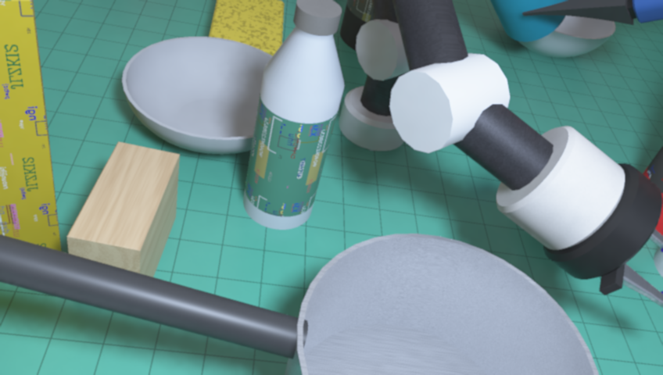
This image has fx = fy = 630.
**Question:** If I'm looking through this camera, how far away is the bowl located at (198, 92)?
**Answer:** 61.5 centimetres

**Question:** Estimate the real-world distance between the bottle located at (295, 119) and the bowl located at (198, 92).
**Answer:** 21.2 centimetres

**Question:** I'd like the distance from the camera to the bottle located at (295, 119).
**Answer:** 43.7 centimetres

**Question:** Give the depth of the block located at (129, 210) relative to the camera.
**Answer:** 40.5 centimetres

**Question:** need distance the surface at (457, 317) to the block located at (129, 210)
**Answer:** 23.3 centimetres

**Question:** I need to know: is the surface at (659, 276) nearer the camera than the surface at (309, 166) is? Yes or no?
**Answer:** No

